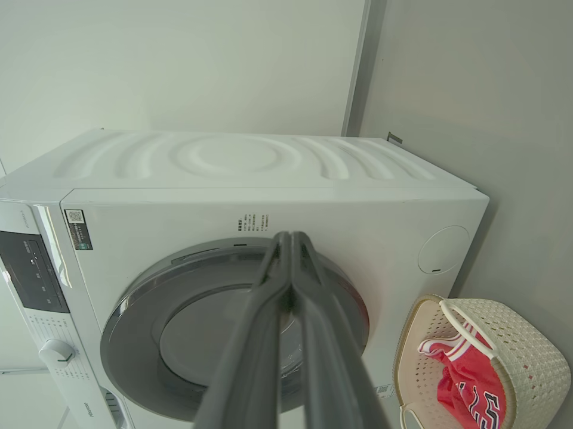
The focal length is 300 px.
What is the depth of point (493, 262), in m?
0.513
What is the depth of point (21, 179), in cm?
43.8
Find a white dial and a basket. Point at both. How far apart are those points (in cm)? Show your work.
White dial: at (56, 352), depth ≈ 49.2 cm
Basket: at (528, 362), depth ≈ 37.8 cm
Gap across the image ≈ 70.7 cm
Depth gap = 49.2 - 37.8 = 11.4 cm
Distance = sqrt(gap across the image^2 + depth gap^2) = sqrt(70.7^2 + 11.4^2) = 71.6 cm
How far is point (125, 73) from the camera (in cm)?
82.5
